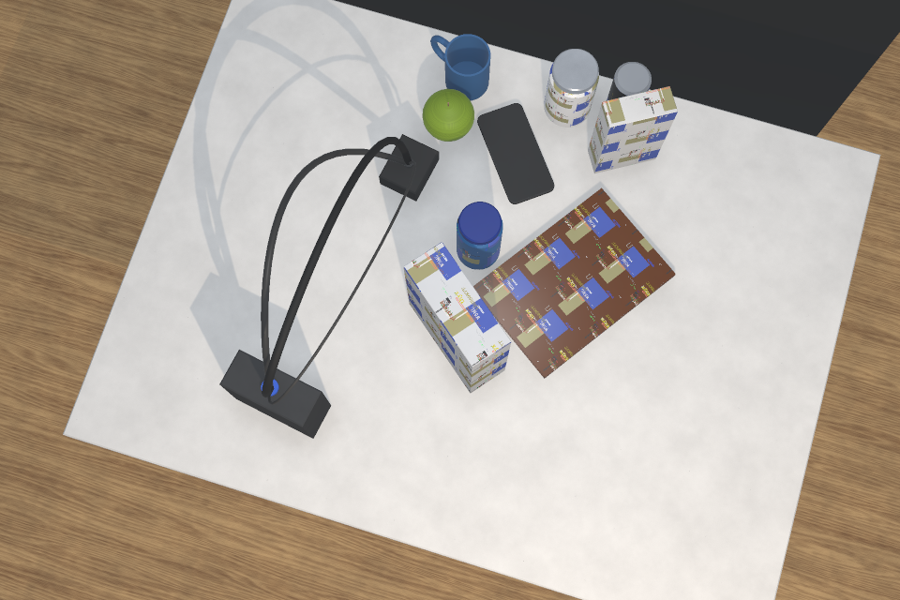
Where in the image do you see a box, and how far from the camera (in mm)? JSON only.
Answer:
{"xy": [457, 317], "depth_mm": 1518}

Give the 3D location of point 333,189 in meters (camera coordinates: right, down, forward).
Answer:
(-0.176, -0.166, 1.780)

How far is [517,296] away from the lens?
1.727 metres

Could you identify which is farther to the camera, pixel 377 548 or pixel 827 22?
pixel 377 548

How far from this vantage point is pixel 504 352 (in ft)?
5.106

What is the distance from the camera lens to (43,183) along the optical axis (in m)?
2.488

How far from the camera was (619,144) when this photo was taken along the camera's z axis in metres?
1.683

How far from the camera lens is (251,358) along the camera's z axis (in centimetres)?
158.7

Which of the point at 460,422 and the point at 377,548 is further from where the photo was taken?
the point at 377,548

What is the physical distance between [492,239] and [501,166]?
19.9 centimetres

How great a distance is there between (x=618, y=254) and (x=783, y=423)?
1.109 feet

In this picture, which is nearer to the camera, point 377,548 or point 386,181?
point 386,181

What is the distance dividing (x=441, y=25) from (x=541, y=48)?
215 millimetres

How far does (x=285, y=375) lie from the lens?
1581 millimetres

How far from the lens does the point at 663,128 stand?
5.458 ft

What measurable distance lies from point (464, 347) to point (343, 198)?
0.798ft

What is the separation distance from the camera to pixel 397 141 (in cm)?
166.9

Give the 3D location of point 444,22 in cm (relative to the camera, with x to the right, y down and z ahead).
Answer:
(-1.1, -56.8, 242.2)

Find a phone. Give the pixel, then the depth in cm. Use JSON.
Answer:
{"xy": [516, 154], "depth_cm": 178.4}
